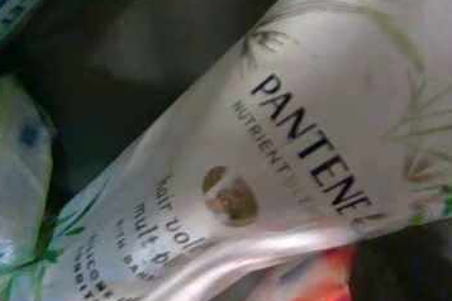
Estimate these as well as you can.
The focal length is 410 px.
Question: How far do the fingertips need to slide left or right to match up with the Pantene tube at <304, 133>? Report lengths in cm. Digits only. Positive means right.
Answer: 2.6

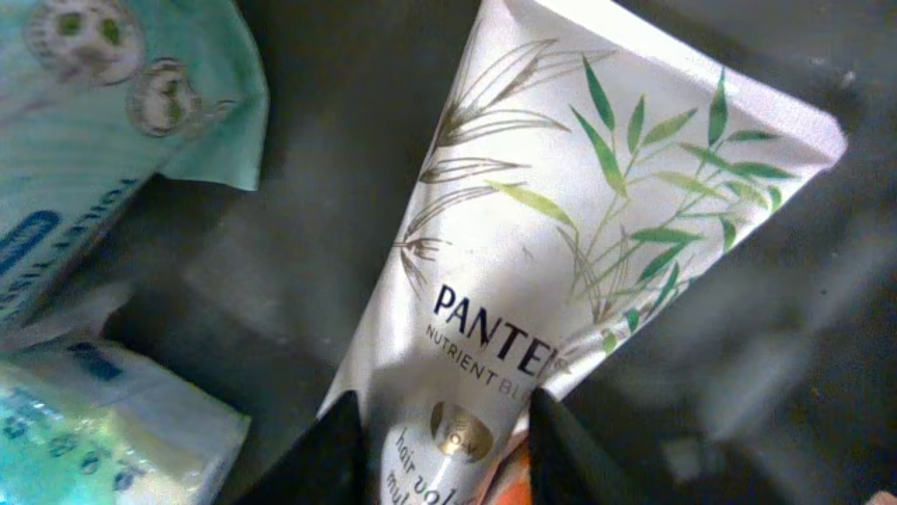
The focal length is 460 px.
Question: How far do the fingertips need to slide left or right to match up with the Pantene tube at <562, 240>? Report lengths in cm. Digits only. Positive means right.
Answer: 2.4

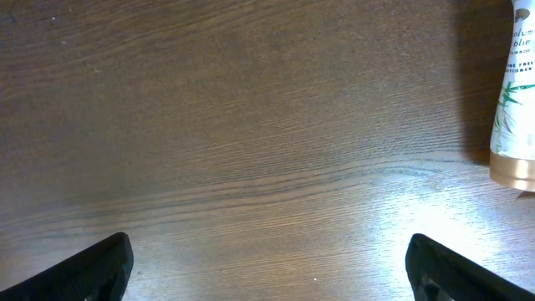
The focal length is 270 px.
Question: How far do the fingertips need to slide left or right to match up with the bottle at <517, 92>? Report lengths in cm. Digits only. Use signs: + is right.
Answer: 17.7

